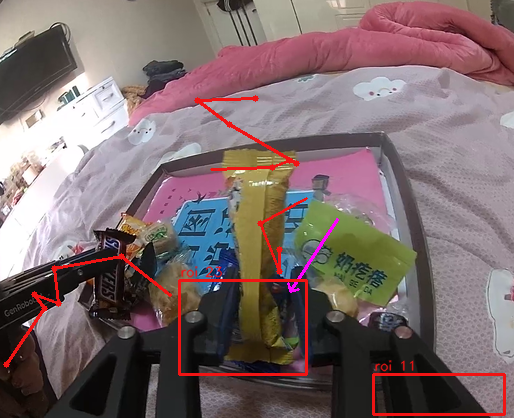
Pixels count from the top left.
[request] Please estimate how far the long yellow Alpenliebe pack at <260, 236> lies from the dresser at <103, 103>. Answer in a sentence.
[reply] It's about 1.702 metres.
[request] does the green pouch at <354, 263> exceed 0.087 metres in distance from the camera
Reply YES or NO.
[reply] YES
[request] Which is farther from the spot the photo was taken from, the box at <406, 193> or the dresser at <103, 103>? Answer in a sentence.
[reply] The dresser is more distant.
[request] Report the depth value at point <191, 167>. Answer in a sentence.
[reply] It's 0.304 metres away.
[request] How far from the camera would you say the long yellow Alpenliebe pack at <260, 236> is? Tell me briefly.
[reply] Maybe 0.094 metres.
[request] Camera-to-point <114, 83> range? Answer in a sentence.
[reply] It's 1.231 metres away.
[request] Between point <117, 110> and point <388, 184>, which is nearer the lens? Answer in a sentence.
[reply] Point <388, 184> is closer to the camera.
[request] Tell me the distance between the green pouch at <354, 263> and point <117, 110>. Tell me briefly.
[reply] ~1.757 metres
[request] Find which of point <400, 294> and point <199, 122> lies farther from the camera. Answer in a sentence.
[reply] That would be point <199, 122>.
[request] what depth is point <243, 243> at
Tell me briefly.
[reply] About 0.096 metres from the camera.
